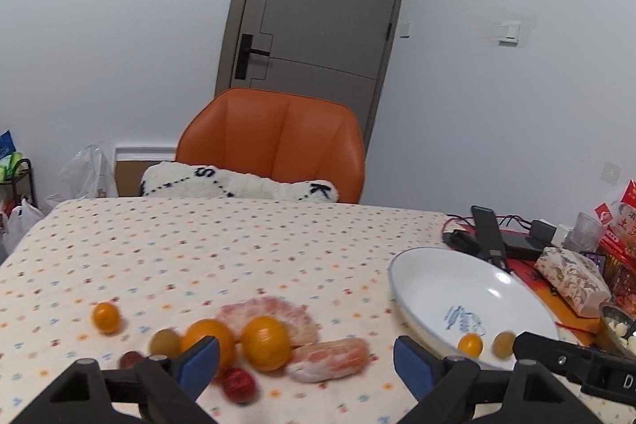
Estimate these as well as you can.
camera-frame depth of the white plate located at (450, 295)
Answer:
~0.370 metres
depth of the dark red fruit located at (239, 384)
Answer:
~0.206 metres
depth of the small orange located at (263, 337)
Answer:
~0.228 metres
